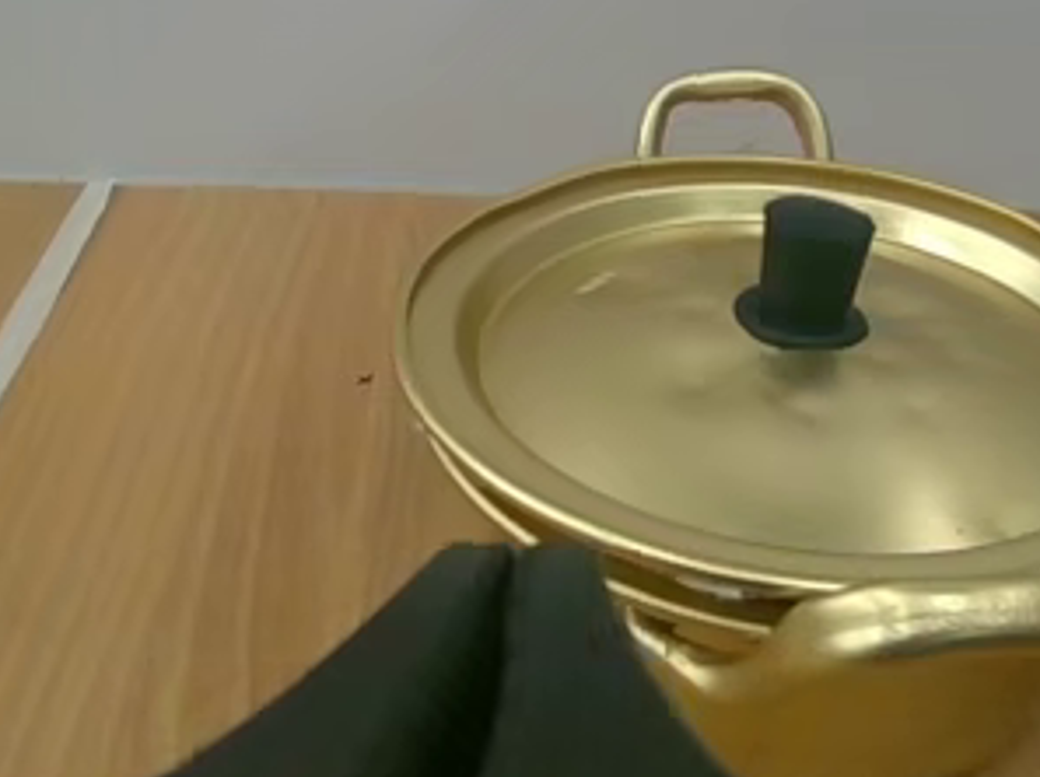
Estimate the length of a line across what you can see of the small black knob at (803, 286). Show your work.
Actual span ≈ 3.1 cm
Endpoints: (799, 349), (811, 196)
Span in the image = √((811 - 799)² + (349 - 196)²) = 153 px
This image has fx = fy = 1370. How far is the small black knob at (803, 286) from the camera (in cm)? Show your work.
Distance = focal length · actual span / span in the image = 1370 · 3.1 / 153 = 27.8 cm
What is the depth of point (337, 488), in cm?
34.8
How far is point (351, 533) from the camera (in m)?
0.333
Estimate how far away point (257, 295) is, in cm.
42.2
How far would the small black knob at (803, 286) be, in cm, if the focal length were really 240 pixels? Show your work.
Distance = focal length · actual span / span in the image = 240 · 3.1 / 153 = 4.9 cm
